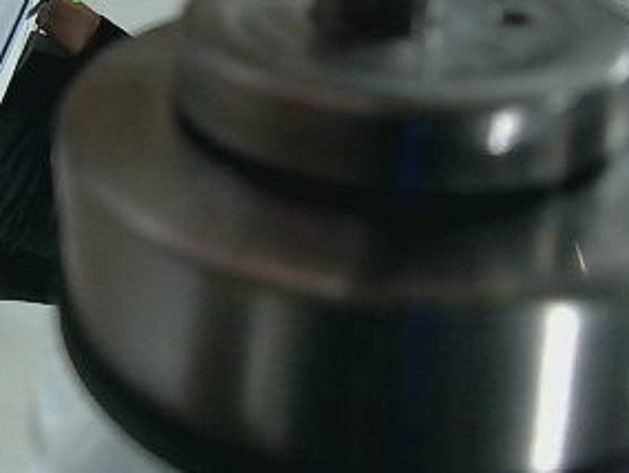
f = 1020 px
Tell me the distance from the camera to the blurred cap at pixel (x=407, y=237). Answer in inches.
8.5
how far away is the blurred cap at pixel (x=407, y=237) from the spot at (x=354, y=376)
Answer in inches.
1.2
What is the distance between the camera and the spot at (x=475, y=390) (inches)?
8.5
